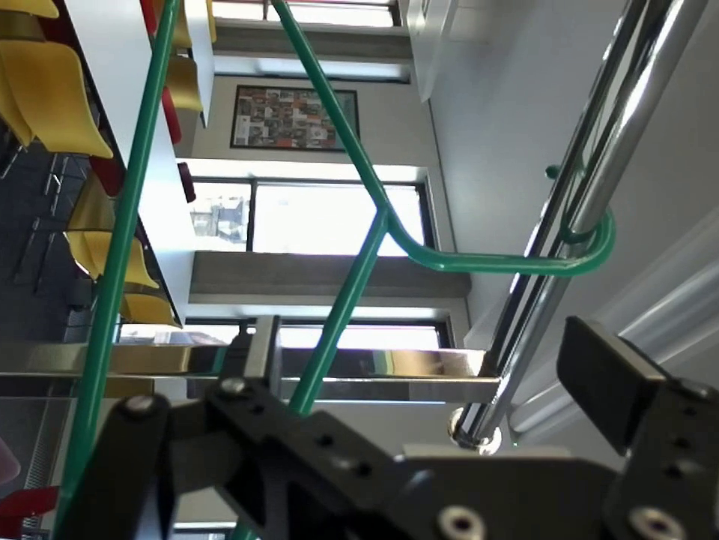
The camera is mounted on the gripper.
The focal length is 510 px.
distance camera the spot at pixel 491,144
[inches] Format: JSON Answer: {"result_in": 143.8}
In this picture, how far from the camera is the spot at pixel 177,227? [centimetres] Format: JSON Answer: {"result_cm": 314.0}
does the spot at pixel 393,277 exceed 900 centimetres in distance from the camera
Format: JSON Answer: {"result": false}
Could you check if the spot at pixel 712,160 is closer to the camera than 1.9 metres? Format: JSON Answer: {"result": true}
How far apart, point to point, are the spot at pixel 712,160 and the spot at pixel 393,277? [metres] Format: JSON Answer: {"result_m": 2.814}
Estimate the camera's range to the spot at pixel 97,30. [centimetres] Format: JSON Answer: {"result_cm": 179.1}
